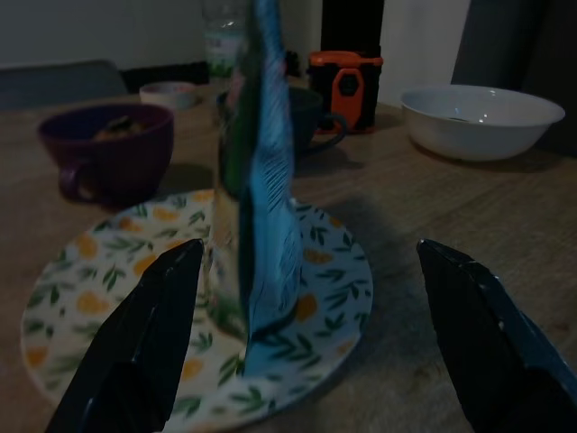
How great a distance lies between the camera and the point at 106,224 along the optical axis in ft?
0.825

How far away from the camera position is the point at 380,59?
1.371 feet

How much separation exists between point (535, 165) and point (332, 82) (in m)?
0.239

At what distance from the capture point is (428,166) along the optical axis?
1.269ft

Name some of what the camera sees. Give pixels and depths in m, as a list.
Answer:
- floral plate (200, 363): 0.168 m

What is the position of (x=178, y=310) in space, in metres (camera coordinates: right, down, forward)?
(-0.026, 0.022, 0.086)

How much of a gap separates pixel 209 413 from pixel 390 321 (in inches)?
4.07

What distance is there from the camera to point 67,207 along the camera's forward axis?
0.299 m

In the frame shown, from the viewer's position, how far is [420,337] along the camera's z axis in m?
0.189

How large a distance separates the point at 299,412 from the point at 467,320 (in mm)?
100

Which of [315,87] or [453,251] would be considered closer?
[453,251]

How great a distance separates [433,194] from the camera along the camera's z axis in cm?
33.3

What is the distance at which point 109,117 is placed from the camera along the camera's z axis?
30.6 centimetres

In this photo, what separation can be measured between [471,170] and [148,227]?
12.37 inches

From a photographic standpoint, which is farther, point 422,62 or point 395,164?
point 422,62

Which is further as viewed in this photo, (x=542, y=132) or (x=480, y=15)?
(x=480, y=15)

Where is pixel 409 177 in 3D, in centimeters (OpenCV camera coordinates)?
(11.8, -3.8, 36.3)

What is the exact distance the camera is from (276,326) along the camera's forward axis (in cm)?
17.9
